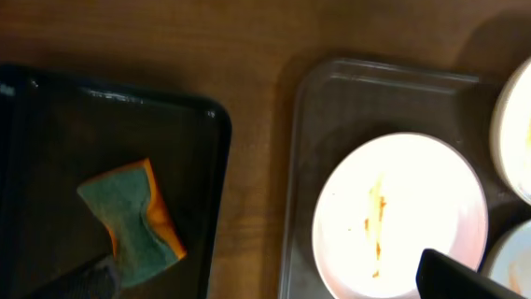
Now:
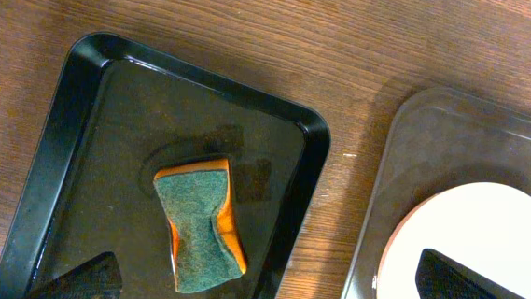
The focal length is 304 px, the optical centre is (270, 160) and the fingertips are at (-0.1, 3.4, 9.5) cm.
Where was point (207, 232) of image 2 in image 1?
[138, 227]
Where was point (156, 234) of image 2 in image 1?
[97, 239]
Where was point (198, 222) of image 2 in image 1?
[127, 220]
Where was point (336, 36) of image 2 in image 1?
[231, 31]
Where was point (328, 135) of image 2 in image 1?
[229, 120]
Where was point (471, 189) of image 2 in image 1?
[380, 143]
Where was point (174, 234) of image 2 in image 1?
[112, 235]
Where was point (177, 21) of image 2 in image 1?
[78, 44]
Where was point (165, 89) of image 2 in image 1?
[78, 106]
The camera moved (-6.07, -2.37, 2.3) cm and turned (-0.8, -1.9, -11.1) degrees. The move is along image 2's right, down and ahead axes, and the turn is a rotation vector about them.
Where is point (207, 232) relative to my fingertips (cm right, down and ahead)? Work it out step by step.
Same point in image 1: (138, 227)
Lens distortion: small
Corrected for the turn = (138, 227) rotated by (0.8, 1.9, 11.1) degrees = (140, 196)
Shift in x = 140 − 207 = -67 px
Pixels from centre = 140 − 270 = -130 px
Depth = (focal length × move right − pixels from centre × move ahead) / shift = (304 × (-6.07) − (-130) × 2.3) / (-67) = (-1845.28 − (-299)) / (-67) = -1546.28 / (-67) = 23.1 cm
Right of the camera = (x − centre x) × depth / focal length = (207 − 270) × 23.1 / 304 = -4.8 cm
Down from the camera = (y − centre y) × depth / focal length = (232 − 160) × 23.1 / 304 = 5.5 cm
From the fingertips = (right, down, depth) − fingertips = (-4.8, 5.5, 23.1) − (-0.1, 3.4, 9.5) = (-4.7, 2.1, 13.6) cm
Between the fingers? no
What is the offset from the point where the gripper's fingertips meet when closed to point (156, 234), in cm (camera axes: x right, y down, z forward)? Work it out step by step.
Same point in image 1: (97, 239)
Lens distortion: small
Corrected for the turn = (97, 239) rotated by (0.8, 1.9, 11.1) degrees = (99, 200)
Shift in x = 99 − 156 = -57 px
Pixels from centre = 99 − 270 = -171 px
Depth = (focal length × move right − pixels from centre × move ahead) / shift = (304 × (-6.07) − (-171) × 2.3) / (-57) = (-1845.28 − (-393.3)) / (-57) = -1451.98 / (-57) = 25.5 cm
Right of the camera = (x − centre x) × depth / focal length = (156 − 270) × 25.5 / 304 = -9.6 cm
Down from the camera = (y − centre y) × depth / focal length = (234 − 160) × 25.5 / 304 = 6.2 cm
From the fingertips = (right, down, depth) − fingertips = (-9.6, 6.2, 25.5) − (-0.1, 3.4, 9.5) = (-9.5, 2.8, 16.0) cm
Between the fingers? no
